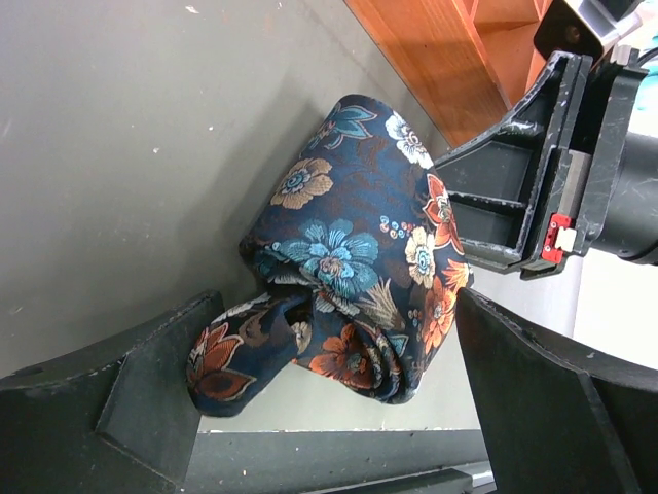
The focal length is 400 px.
<question>Judging from the image, how far is the point at (99, 442) from the point at (240, 192)? Answer in m. Answer in JSON.</question>
<answer>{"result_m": 0.104}</answer>
<question>Which is at less depth: the point at (240, 192) or the point at (99, 442)? Answer in JSON.</question>
<answer>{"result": "point at (99, 442)"}</answer>
<question>distance camera the point at (115, 86)
Answer in m. Answer in JSON.</question>
<answer>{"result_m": 0.125}</answer>
<question>depth of the point at (360, 252)
Answer in m. Answer in JSON.</question>
<answer>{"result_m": 0.131}</answer>
<question>How far from the point at (116, 285) is the point at (360, 252)? Answer in m. Answer in JSON.</question>
<answer>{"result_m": 0.079}</answer>
<question>I'd like to know which is nearer the camera: the point at (116, 285) or the point at (317, 112). Answer in JSON.</question>
<answer>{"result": "point at (116, 285)"}</answer>
